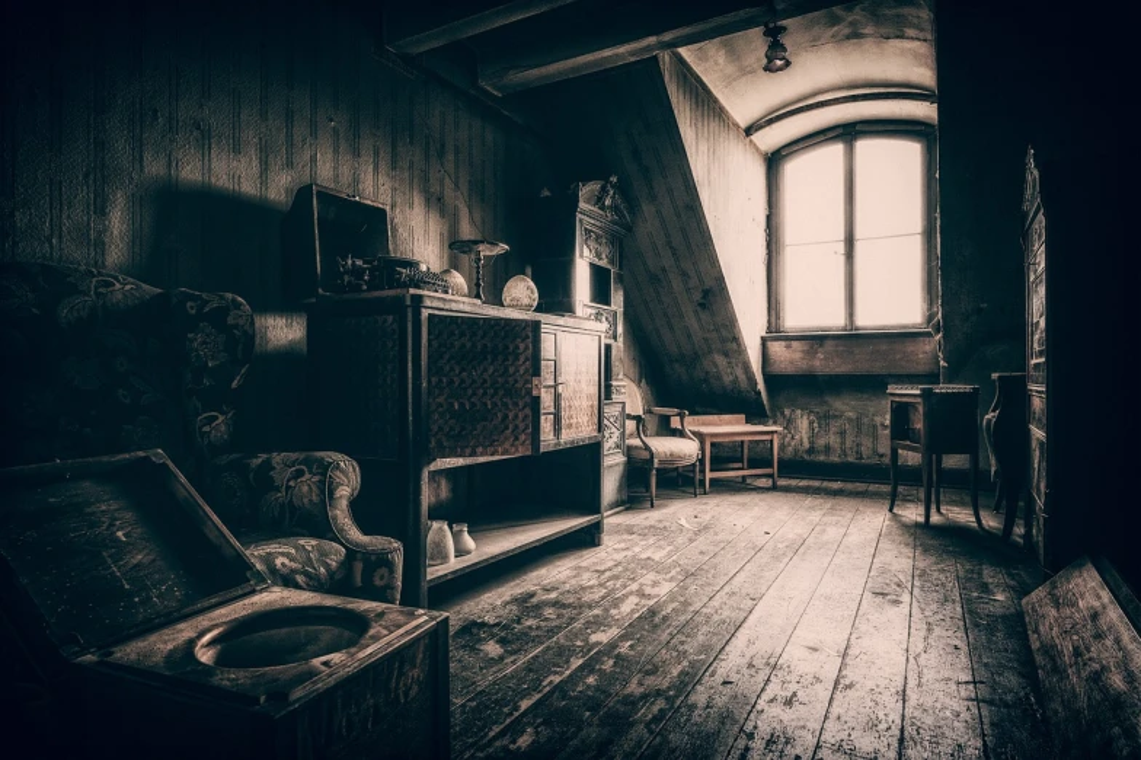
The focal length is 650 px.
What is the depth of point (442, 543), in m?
2.56
